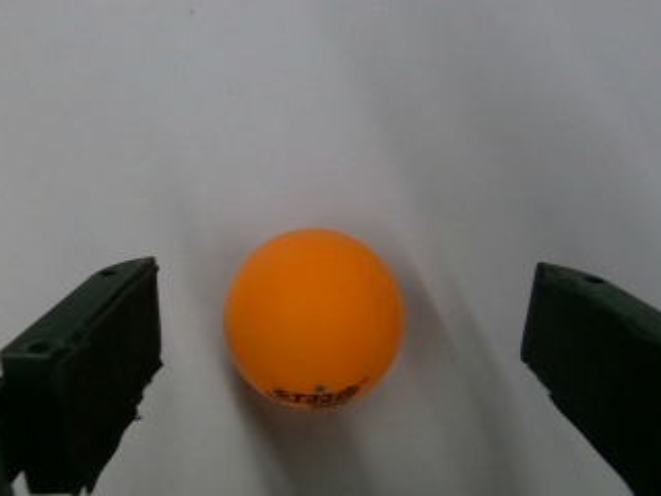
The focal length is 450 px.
The camera's distance to pixel 360,187 comes out to 13 centimeters.
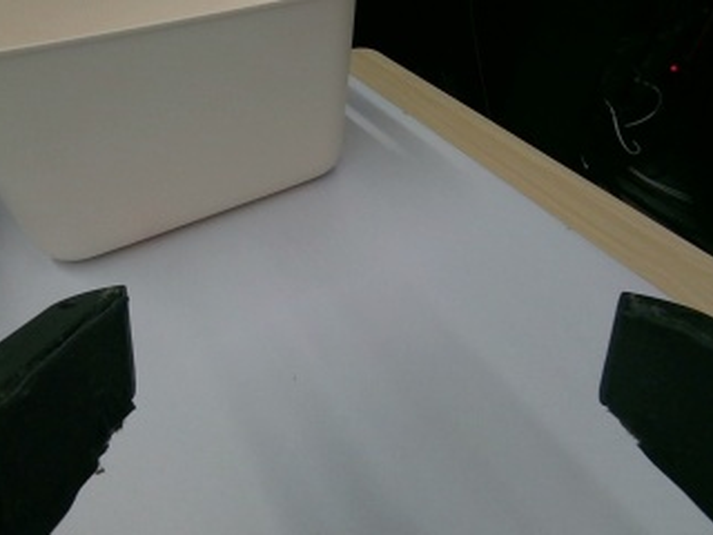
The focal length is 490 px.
The camera's distance to pixel 604,335 comes out to 31 centimeters.
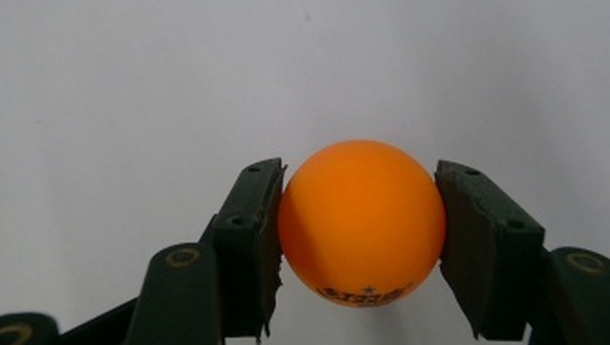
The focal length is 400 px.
The camera's distance to pixel 583,199 comes out to 15 centimeters.
